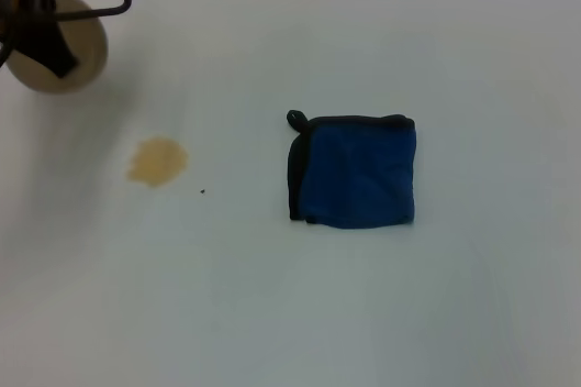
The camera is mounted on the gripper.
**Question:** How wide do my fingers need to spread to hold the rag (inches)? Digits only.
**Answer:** 4.2

